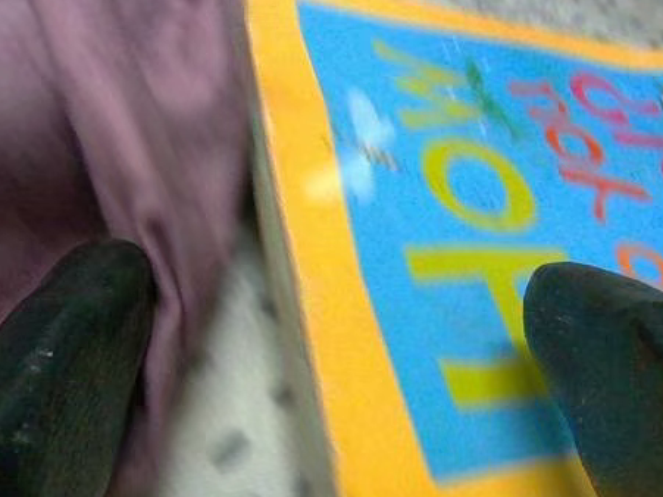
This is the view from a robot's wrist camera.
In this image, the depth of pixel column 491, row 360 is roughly 110 mm.
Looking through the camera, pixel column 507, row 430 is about 102 mm away.
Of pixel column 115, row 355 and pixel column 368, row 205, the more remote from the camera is pixel column 368, row 205.
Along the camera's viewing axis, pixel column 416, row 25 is 174 mm out.
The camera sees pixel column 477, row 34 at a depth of 186 mm.
